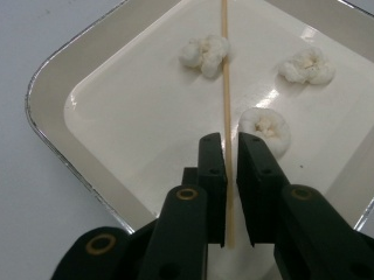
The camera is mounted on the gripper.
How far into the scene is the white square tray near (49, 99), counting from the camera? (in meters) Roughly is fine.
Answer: Roughly 0.13 m from the viewpoint.
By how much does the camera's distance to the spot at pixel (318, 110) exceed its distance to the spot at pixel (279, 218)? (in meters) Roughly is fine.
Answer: Roughly 0.06 m farther from the camera.
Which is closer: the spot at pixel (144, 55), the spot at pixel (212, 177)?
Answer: The spot at pixel (212, 177) is the nearer one.
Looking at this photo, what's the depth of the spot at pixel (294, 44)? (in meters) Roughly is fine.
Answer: About 0.14 m from the camera.
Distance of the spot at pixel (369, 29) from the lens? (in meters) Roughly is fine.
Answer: Looks like 0.12 m.
